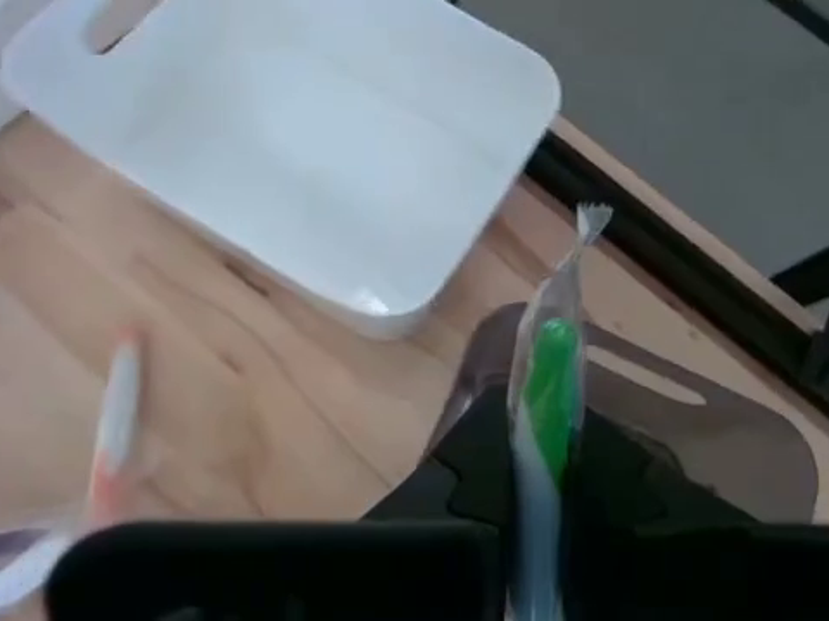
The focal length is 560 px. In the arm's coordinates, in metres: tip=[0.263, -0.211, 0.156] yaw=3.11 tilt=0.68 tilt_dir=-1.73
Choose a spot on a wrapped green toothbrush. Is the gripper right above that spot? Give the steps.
Wrapped green toothbrush: pixel (548, 395)
Spot straight below the gripper: (458, 462)
Gap right in the picture ≈ 0.000 m
Gap up in the picture ≈ -0.001 m
Picture right, in the arm's axes = (cos(yaw), sin(yaw)) = (cos(3.11), sin(3.11)) = (-1.000, 0.032)
Picture up, in the arm's axes = (-sin(yaw), cos(yaw)) = (-0.032, -1.000)
Move = gap right × picture right + gap up × picture up = 0.000 × (-1.000, 0.032) + (-0.001) × (-0.032, -1.000) = (0.000, 0.001) m
Goal = tip + move = (0.263, -0.211) + (0.000, 0.001) = (0.263, -0.210) m
Distance to move = √(0.000² + 0.001²) = 0.001 m
Lined up (within 0.02 m)? 0.001 < 0.02, so yes
